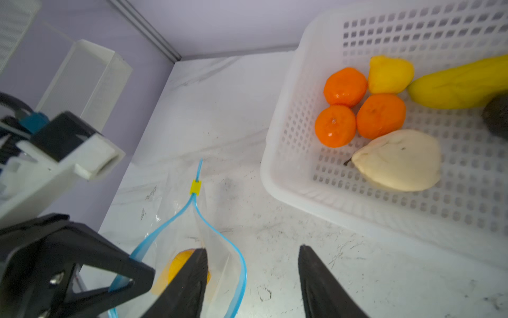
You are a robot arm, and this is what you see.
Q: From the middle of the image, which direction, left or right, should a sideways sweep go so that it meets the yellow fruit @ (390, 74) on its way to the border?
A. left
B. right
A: B. right
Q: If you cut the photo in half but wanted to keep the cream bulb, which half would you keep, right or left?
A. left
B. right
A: B. right
